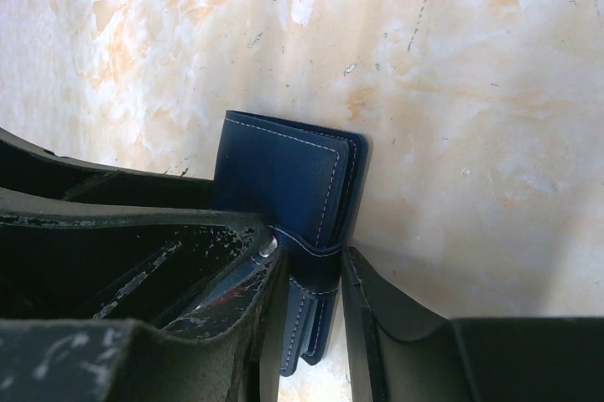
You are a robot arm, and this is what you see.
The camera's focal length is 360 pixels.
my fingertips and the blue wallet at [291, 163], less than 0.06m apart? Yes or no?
yes
